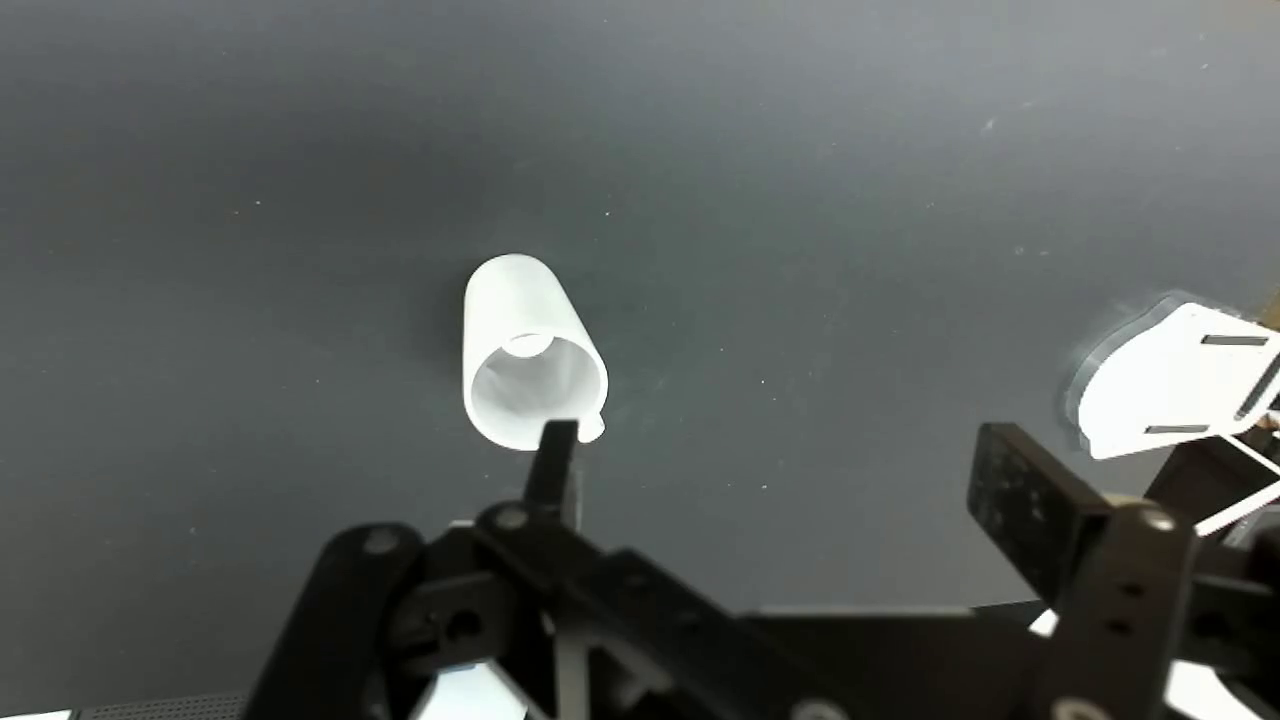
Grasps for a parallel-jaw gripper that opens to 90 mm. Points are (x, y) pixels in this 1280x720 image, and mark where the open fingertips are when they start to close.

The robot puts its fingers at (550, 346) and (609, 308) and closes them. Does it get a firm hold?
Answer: Yes

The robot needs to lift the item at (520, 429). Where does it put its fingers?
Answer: [[454, 335], [543, 421]]

